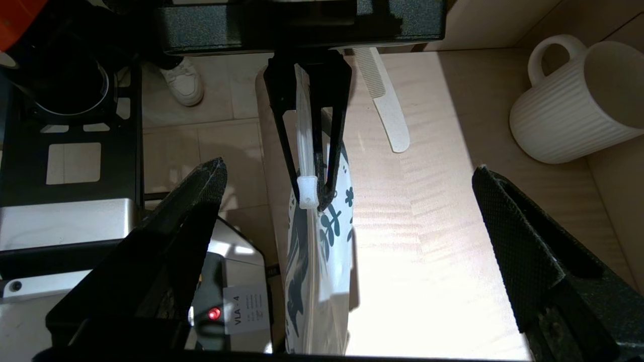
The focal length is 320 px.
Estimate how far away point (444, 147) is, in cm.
35.1
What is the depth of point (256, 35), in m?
0.128
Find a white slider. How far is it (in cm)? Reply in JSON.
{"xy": [306, 191], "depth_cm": 12.0}
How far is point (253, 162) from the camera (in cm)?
111.2
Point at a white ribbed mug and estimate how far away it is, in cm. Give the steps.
Location: (578, 101)
Edge pixels: (576, 37), (576, 159)
Span in pixels = 159 - 37 = 122 px
Physical span ≈ 12.2 cm
Depth = focal length × physical span / span in pixels = 320 × 12.2 / 122 = 32.0 cm
